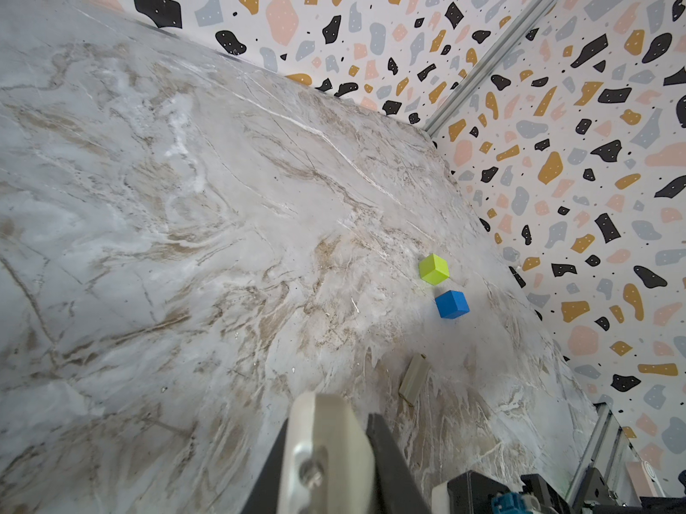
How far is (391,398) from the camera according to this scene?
30.5 centimetres

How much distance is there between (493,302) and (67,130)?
0.624 m

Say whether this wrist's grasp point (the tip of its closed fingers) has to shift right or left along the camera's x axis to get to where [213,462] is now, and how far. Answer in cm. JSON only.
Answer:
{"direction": "left", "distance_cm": 8.6}

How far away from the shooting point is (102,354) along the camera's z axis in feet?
0.612

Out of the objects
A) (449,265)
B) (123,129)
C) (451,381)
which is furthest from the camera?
(449,265)

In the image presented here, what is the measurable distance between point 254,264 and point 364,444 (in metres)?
0.243

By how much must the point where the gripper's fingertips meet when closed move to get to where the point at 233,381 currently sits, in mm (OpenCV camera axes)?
(-83, 39, 134)

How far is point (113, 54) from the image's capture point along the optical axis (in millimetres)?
320

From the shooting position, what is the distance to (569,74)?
639 mm

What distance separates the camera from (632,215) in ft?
1.916

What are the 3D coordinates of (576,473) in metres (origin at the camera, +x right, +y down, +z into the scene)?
(0.342, 0.298, 0.428)

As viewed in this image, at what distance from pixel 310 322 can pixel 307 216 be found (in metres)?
0.136

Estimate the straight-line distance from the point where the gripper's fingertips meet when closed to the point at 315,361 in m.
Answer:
0.189

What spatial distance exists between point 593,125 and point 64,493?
88.8 centimetres

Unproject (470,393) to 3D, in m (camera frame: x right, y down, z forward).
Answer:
(0.166, 0.169, 0.380)

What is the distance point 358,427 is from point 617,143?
2.561ft

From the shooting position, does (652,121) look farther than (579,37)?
No

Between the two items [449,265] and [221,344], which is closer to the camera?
[221,344]

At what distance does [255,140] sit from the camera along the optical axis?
383 millimetres

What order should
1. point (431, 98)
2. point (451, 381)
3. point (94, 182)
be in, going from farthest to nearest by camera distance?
point (431, 98) → point (451, 381) → point (94, 182)

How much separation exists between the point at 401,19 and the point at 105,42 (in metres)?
0.484

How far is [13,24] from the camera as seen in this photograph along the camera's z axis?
26.9 cm

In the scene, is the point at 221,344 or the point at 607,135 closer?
the point at 221,344

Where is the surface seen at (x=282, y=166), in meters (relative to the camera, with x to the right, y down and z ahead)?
(-0.083, -0.112, 0.389)

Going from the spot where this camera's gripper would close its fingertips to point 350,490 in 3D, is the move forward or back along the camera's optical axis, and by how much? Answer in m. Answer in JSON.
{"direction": "back", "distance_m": 0.031}

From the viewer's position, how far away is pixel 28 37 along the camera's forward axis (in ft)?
0.886

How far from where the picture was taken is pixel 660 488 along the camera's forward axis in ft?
1.827
